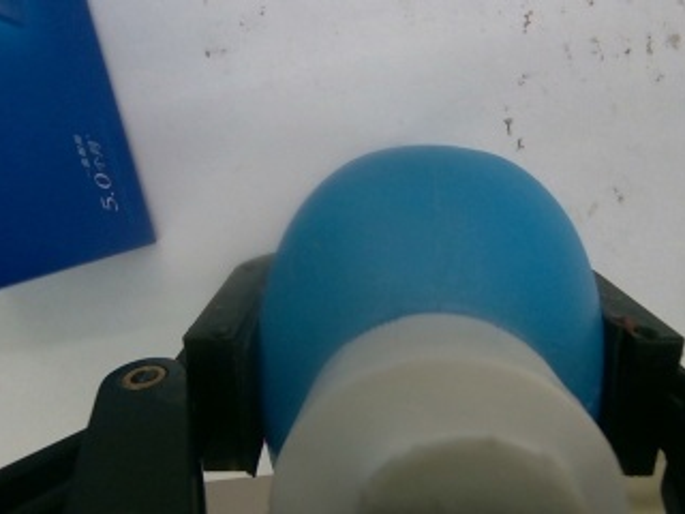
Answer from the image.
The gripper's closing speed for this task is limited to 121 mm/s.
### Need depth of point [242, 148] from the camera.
About 22.5 cm.

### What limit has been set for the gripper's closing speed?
The gripper's closing speed is limited to 121 mm/s.

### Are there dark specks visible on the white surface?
Yes, there are.

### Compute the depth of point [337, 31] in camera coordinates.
Close to 21.1 cm.

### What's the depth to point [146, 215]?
Around 23.2 cm.

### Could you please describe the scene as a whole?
Black gripper jaws hold a rounded blue object with an off-white cylindrical part facing the camera. Beneath it lies a white surface marked with small dark specks. The corner of a dark blue item with pale printed text is visible at the upper left.

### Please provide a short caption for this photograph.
A gripper holds a rounded blue object with a pale cylindrical end above a white surface.

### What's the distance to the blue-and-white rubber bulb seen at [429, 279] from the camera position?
Depth: 7.3 cm.

